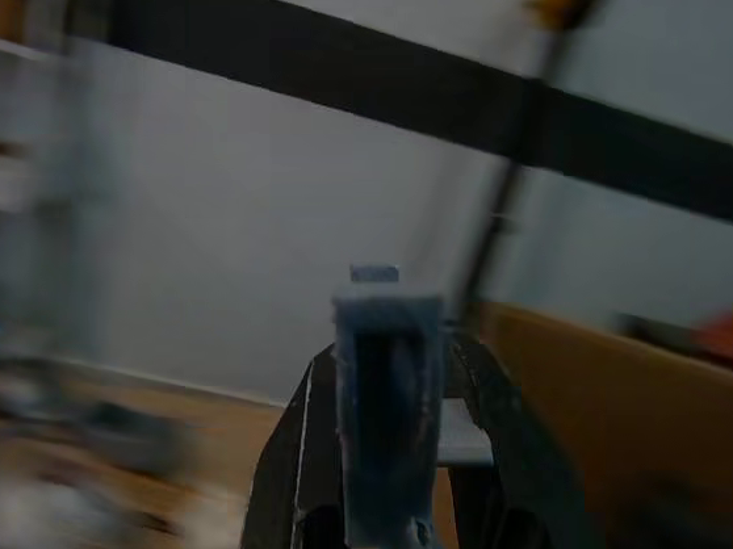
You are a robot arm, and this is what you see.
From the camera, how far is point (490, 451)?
roughly 0.071m

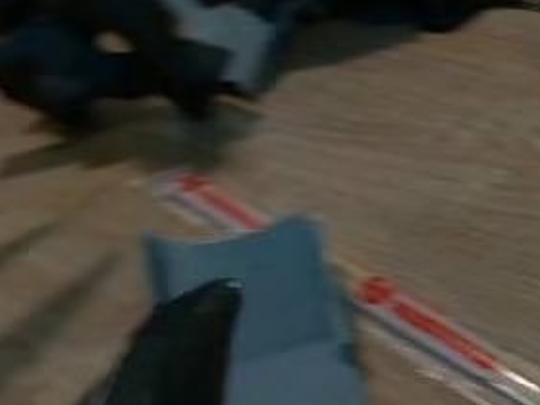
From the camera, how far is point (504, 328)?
roughly 0.178m

